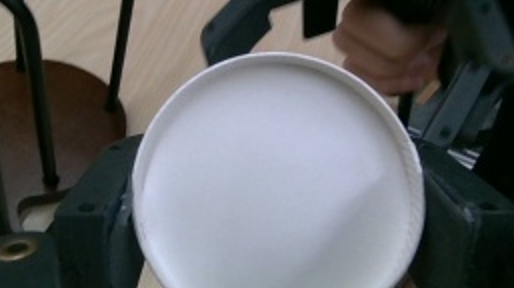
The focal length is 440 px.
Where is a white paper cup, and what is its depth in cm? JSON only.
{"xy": [277, 181], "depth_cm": 8.3}
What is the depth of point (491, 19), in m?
0.14
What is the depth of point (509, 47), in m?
0.14
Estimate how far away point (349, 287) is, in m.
0.08
